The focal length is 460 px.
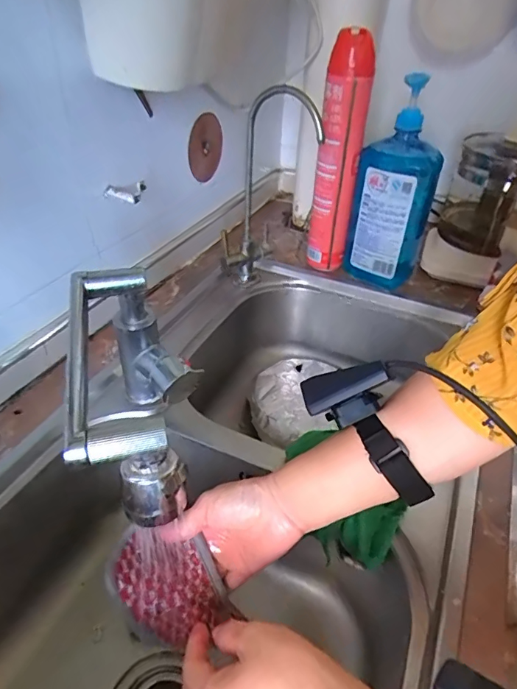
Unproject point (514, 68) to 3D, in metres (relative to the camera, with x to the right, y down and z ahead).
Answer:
(0.434, -0.468, 0.773)

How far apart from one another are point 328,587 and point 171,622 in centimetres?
20.6

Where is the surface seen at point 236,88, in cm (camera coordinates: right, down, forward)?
(-3.6, -40.7, 72.6)

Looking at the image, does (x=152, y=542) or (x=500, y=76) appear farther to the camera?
(x=500, y=76)

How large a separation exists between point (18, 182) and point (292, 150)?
626 mm

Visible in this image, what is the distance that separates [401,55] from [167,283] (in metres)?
0.64

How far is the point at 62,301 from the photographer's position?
1.800 feet

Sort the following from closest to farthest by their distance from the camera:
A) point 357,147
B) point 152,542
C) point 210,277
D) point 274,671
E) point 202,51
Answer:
point 274,671 → point 152,542 → point 202,51 → point 357,147 → point 210,277

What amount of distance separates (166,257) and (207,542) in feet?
1.54

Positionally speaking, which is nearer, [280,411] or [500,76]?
[280,411]

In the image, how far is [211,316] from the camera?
67.6 cm

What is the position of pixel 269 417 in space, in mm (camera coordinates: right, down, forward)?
(17, 106, 660)

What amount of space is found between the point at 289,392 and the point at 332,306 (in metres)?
0.17

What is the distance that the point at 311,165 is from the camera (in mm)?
868

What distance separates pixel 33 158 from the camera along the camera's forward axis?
595 mm

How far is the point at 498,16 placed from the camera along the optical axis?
73.3 cm

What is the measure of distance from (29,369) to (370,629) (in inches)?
18.58

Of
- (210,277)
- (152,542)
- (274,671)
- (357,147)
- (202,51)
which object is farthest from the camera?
(210,277)

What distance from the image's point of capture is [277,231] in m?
0.92

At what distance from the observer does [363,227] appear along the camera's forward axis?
702 mm

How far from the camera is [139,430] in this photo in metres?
0.33

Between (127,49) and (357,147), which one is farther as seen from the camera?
(357,147)

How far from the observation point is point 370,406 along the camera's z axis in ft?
1.11
